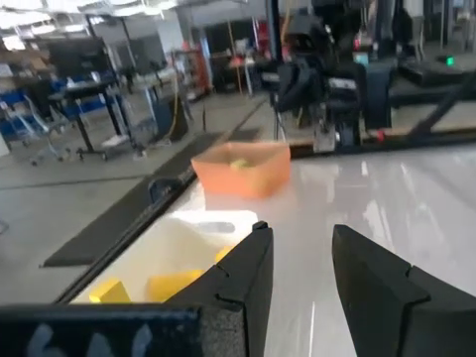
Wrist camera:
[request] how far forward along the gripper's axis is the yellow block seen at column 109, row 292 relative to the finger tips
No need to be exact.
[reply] Approximately 0.15 m
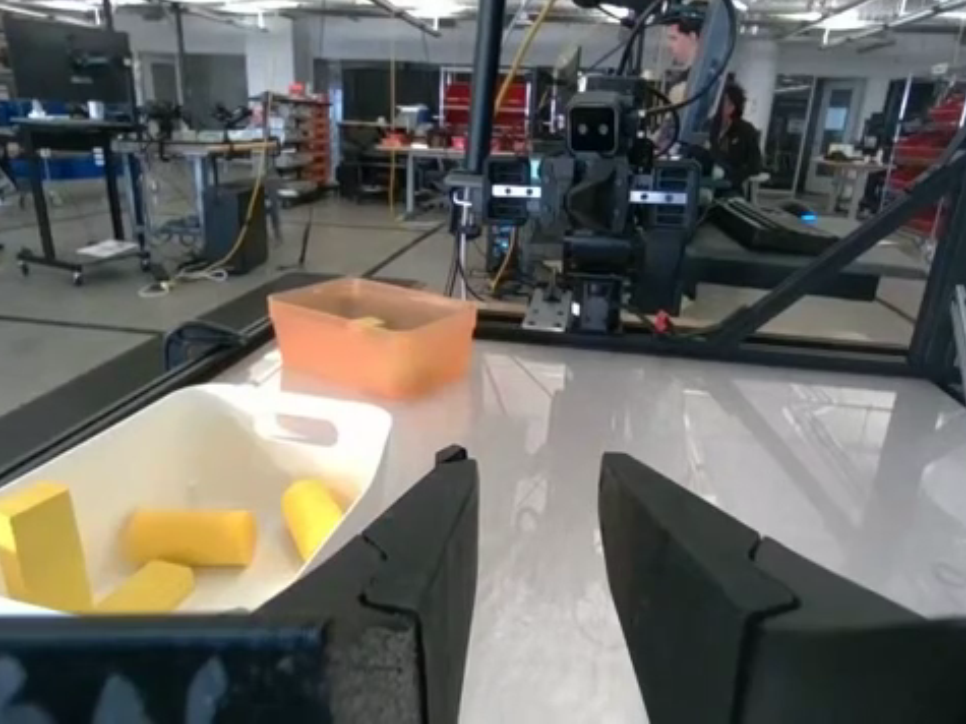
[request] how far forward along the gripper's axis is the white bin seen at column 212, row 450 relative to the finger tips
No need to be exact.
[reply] Approximately 0.28 m
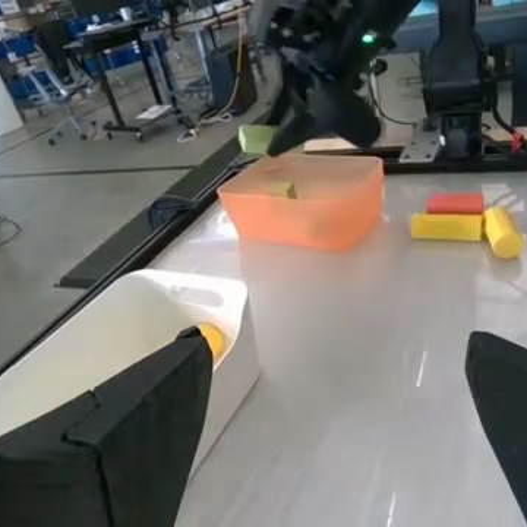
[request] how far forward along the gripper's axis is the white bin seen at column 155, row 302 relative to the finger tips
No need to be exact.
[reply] Approximately 0.31 m
